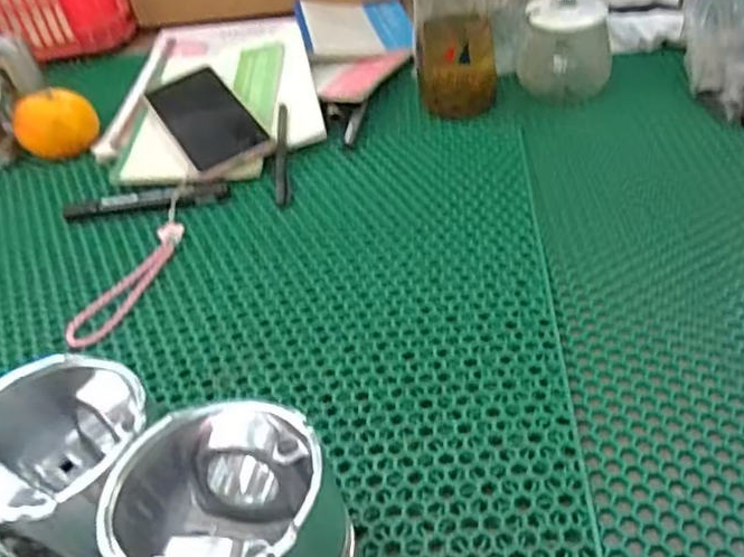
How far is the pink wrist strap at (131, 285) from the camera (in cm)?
53.0
